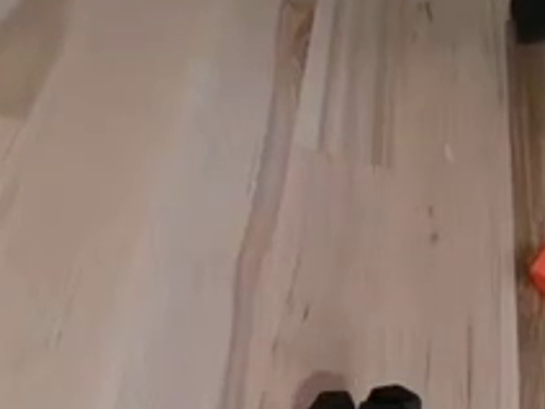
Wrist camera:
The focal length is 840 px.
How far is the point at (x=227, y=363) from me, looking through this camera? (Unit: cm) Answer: From the lens, the point at (x=227, y=363) is about 25.1 centimeters away.
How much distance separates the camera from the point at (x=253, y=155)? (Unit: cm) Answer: Relative to the camera, the point at (x=253, y=155) sits at a depth of 30.8 centimeters.
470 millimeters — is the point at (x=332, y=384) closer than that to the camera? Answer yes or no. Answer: Yes.
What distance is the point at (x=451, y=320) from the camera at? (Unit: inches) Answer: The point at (x=451, y=320) has a depth from the camera of 10.9 inches.
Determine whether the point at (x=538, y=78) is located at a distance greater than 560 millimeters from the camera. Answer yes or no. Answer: No.
